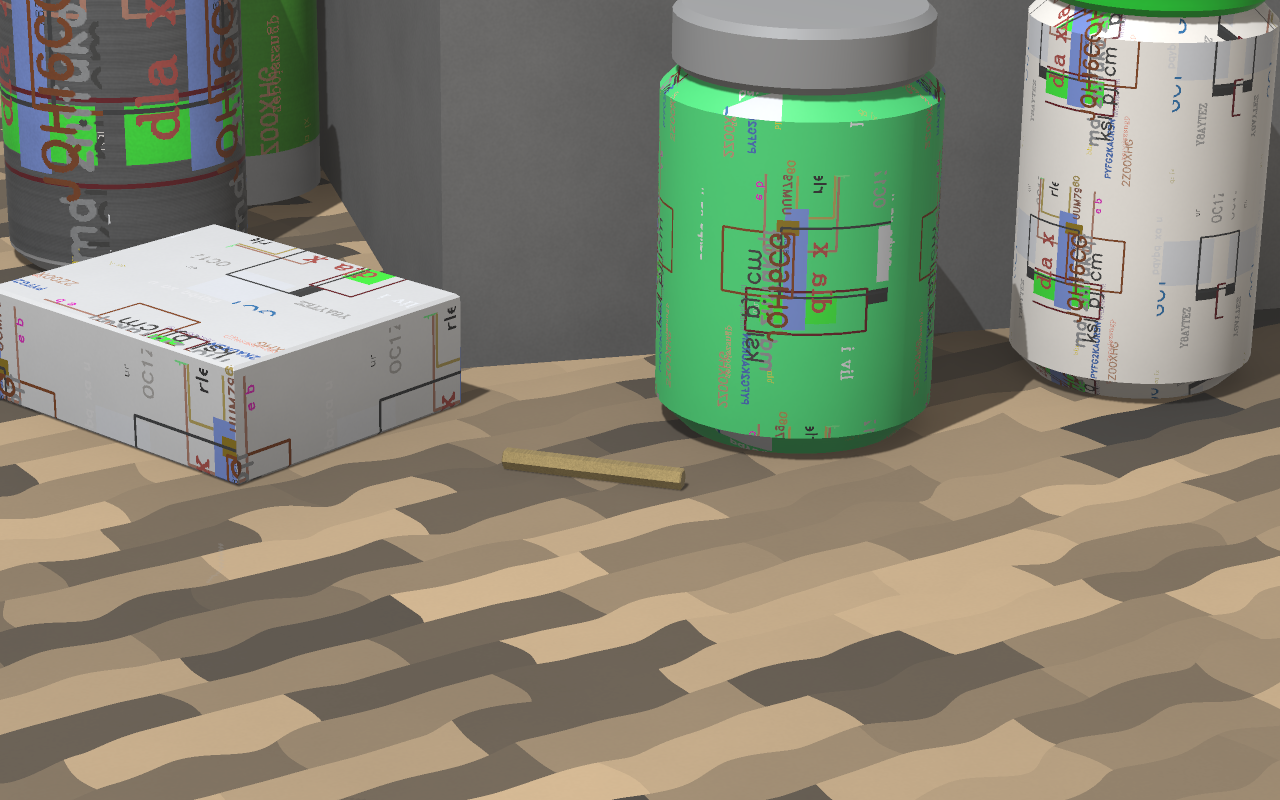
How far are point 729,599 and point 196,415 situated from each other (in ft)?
0.45

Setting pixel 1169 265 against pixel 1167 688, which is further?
pixel 1169 265

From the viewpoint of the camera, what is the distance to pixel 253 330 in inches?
26.71

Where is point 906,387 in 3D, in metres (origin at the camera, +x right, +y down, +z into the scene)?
(0.062, -0.003, 0.689)

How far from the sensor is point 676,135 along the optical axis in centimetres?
67.4

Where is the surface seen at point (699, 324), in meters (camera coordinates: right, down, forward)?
(0.014, -0.017, 0.681)

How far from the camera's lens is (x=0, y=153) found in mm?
926

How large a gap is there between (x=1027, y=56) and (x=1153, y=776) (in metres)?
0.24

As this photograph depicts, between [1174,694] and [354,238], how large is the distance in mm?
347

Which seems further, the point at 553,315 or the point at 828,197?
the point at 553,315

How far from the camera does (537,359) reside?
746mm

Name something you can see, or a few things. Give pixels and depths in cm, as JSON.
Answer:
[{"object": "jar", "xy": [798, 220], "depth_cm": 66.3}]

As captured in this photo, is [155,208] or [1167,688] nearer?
[1167,688]

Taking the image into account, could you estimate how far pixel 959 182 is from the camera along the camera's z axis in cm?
76.0

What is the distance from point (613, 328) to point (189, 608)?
0.592ft

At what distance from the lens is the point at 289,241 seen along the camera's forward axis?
84.2 centimetres

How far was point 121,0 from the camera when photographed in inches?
30.58

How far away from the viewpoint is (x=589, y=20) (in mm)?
720
